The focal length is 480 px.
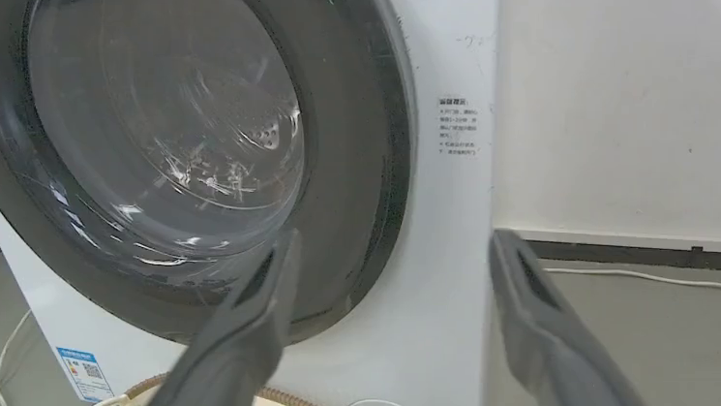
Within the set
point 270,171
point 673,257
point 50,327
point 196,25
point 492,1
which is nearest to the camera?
point 492,1

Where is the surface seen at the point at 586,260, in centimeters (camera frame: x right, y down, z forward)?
(47.7, 12.1, 97.3)

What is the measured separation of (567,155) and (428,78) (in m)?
0.634

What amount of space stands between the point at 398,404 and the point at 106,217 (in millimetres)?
394

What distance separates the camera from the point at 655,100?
80.8cm

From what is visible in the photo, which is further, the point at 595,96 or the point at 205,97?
the point at 595,96

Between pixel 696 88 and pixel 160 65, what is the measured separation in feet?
2.729

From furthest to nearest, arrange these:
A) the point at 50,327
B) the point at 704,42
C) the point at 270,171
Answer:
the point at 704,42 → the point at 50,327 → the point at 270,171

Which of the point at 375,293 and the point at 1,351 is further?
the point at 1,351

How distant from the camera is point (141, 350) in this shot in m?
0.635

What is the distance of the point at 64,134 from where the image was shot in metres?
0.525

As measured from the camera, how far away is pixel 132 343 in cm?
63.3

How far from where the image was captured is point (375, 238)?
0.391 metres

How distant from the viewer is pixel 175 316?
0.519 meters

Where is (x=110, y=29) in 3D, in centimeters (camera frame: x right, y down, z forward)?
(-24.2, -16.8, 47.0)

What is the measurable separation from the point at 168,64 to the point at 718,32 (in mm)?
827

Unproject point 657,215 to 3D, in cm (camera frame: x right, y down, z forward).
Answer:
(57.7, 2.4, 88.9)

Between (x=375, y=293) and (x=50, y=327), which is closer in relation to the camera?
(x=375, y=293)

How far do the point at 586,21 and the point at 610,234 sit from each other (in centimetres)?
41.8

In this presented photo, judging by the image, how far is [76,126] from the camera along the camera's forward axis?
52.7 cm

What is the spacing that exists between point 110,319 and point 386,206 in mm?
448

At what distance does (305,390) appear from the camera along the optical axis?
57.7 cm

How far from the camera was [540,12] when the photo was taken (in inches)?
31.92
